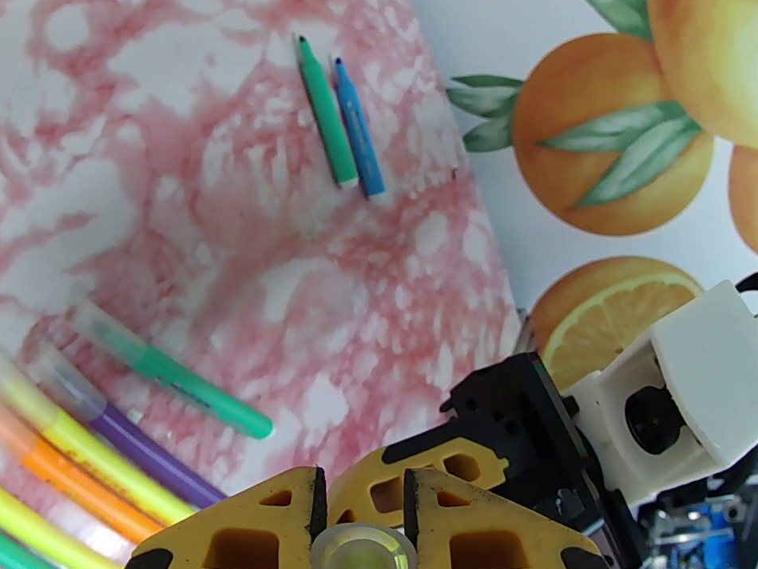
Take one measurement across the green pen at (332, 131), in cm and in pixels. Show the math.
Physical size: about 12.0 cm
Edge pixels: (303, 37), (349, 186)
Size in pixels = sqrt((349 - 303)^2 + (186 - 37)^2) = 156 px
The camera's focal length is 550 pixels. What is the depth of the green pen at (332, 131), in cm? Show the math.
Depth = focal length * physical size / size in pixels = 550 * 12.0 / 156 = 42.3 cm
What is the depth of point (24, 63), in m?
0.21
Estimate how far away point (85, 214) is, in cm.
22.7
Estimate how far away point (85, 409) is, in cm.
19.5
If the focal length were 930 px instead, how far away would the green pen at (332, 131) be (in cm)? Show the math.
Depth = focal length * physical size / size in pixels = 930 * 12.0 / 156 = 71.5 cm
